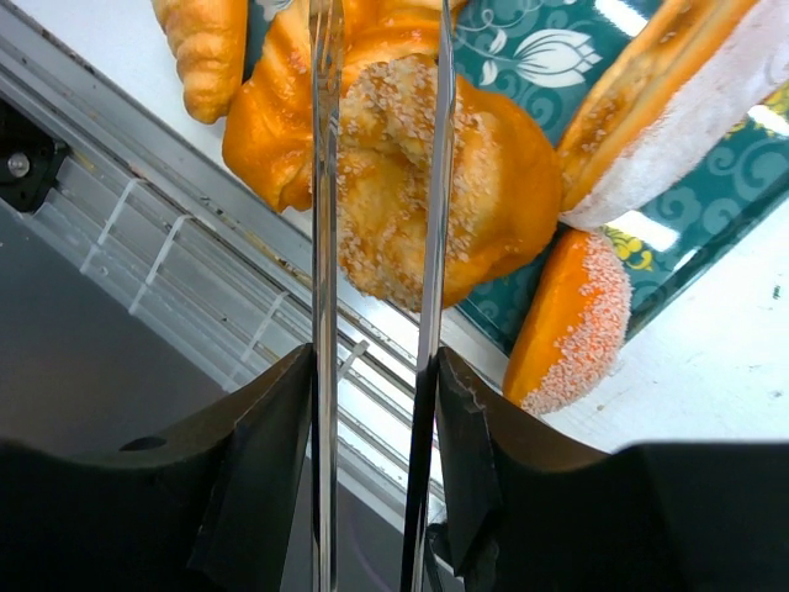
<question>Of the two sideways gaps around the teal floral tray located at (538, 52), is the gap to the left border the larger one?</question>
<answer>Yes.</answer>
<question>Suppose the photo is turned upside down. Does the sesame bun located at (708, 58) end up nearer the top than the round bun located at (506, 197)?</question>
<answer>No.</answer>
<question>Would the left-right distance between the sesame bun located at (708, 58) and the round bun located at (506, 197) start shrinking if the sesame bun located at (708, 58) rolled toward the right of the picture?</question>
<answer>No.</answer>
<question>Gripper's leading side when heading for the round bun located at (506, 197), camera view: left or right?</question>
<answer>Right.</answer>
